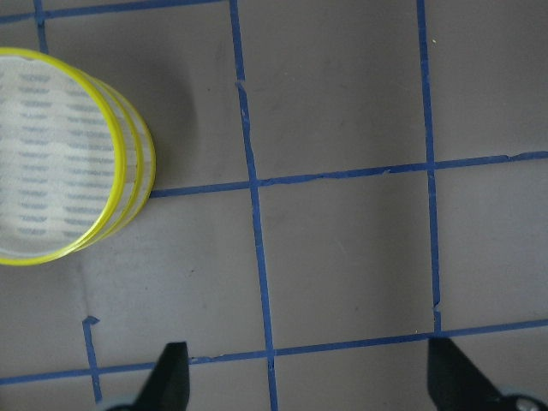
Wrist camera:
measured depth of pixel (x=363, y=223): 53 centimetres.
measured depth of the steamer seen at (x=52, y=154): 43 centimetres.
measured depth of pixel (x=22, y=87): 42 centimetres.
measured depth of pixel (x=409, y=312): 55 centimetres.
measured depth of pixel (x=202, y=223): 53 centimetres.
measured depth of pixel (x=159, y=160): 52 centimetres.
